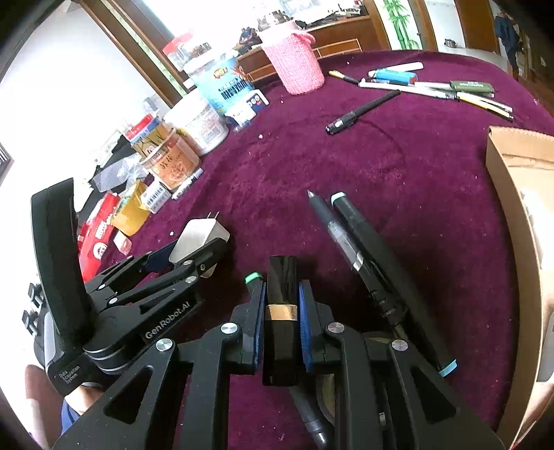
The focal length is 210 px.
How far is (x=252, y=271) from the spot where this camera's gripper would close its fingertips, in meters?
0.048

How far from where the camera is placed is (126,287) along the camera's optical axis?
14.6cm

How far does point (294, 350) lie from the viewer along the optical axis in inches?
3.48

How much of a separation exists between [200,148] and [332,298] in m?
0.333

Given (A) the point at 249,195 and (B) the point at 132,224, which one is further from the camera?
(B) the point at 132,224

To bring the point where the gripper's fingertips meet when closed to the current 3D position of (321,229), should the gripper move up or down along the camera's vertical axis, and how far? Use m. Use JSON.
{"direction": "up", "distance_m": 0.040}

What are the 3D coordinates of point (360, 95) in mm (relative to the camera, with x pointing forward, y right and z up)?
(248, 121, 205)

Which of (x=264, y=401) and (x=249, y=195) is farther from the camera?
(x=249, y=195)

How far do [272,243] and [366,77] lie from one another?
0.335 metres

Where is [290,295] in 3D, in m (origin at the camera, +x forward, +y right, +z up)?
(0.107, 0.006, -0.032)

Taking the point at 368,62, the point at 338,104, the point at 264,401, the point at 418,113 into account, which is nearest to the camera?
the point at 264,401

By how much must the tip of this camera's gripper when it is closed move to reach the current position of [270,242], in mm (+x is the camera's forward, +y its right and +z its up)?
(49, -8, 29)

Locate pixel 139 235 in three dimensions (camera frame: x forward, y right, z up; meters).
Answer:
(0.325, -0.251, -0.003)

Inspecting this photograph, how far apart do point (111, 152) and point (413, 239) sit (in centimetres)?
168.1

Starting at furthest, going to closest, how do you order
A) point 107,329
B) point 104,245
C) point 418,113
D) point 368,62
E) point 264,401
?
point 104,245, point 368,62, point 418,113, point 264,401, point 107,329

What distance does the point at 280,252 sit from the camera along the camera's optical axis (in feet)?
0.553

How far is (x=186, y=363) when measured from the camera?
6.2 cm

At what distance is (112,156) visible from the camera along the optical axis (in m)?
0.997

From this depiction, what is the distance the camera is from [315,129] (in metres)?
0.240

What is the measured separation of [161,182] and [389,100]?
1.221 ft

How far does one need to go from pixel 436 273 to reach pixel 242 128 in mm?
354

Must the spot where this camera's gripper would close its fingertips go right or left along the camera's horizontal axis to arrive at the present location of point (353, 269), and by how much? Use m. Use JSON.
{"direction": "right", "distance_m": 0.043}

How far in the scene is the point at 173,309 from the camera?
0.097 metres

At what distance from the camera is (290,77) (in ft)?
0.983

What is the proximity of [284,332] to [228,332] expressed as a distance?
31 mm

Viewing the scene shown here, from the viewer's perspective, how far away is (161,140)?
26.7cm

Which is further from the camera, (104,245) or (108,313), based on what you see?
(104,245)
